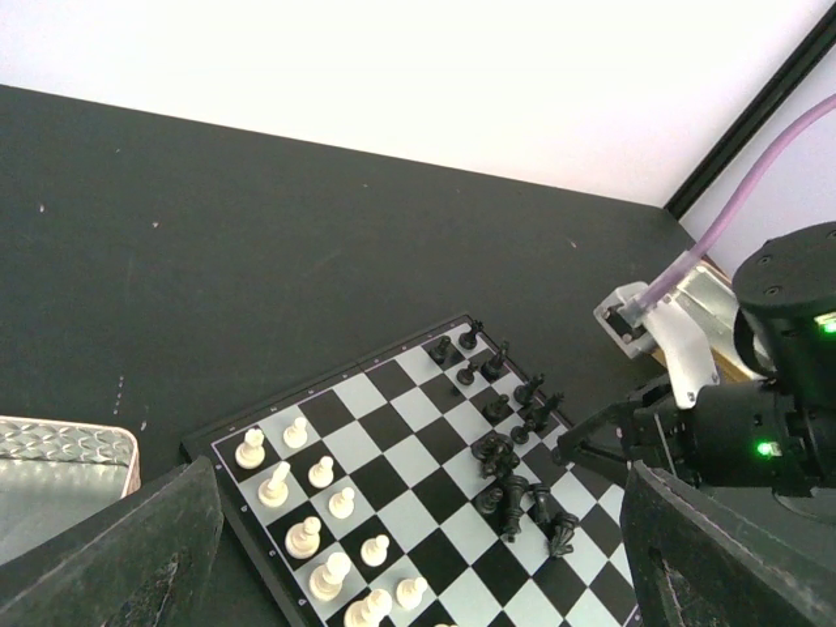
**camera to the silver tray at (59, 457) distance pls**
0.296 metres or so.

**which way to nudge the arm for the silver tray at (59, 457), left or right**
Left, I think.

